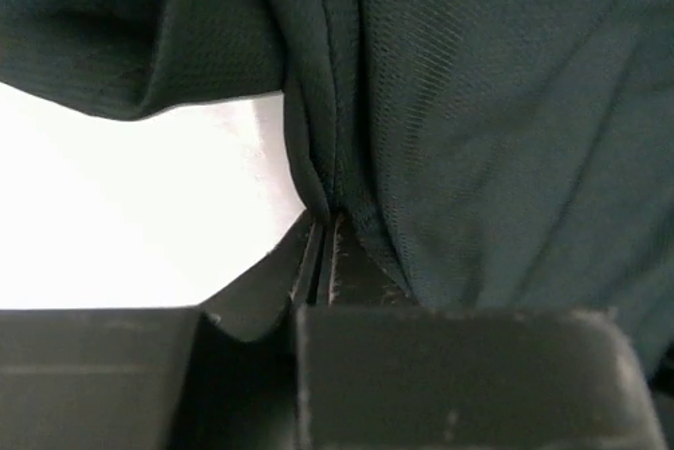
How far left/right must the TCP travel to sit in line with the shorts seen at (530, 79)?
5.3 cm right

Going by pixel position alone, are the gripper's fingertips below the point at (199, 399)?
no

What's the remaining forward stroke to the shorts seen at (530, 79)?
2.1 cm

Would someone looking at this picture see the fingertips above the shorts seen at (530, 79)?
no

